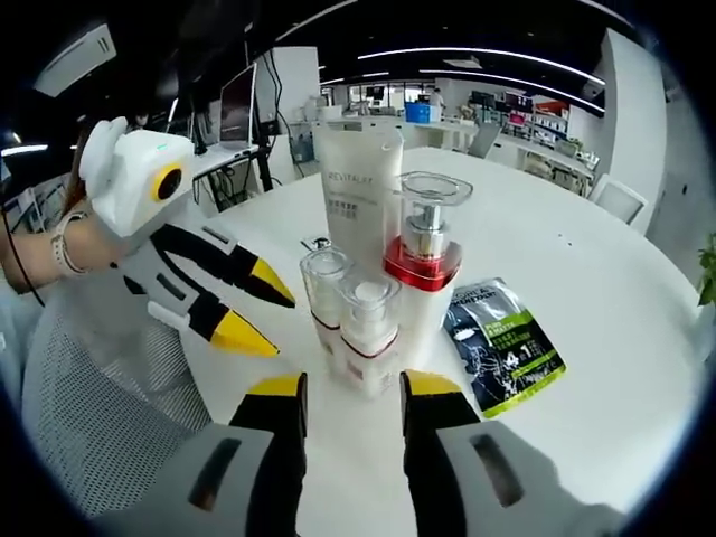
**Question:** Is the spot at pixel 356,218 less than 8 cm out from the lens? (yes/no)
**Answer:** no

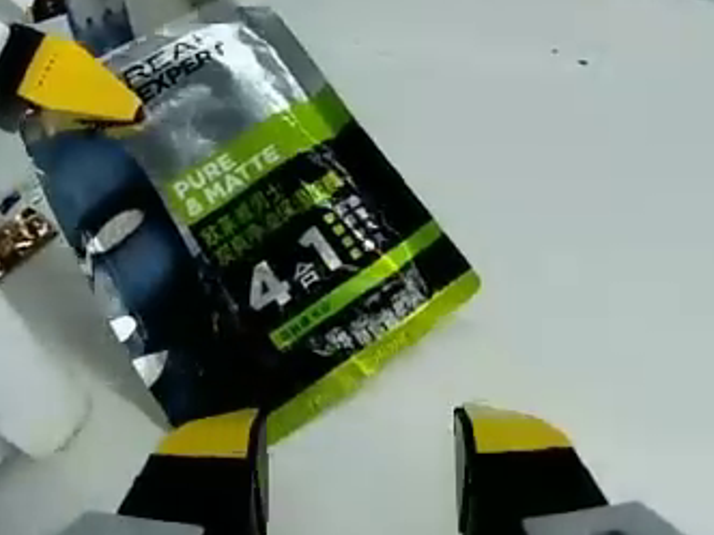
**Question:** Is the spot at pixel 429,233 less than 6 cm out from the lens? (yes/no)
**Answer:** no

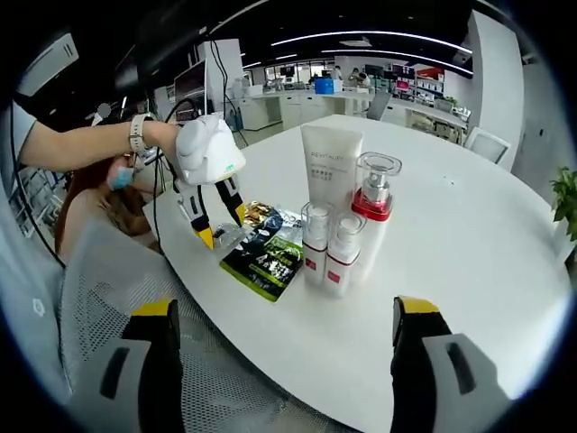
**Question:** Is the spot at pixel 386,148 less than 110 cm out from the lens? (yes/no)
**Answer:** yes

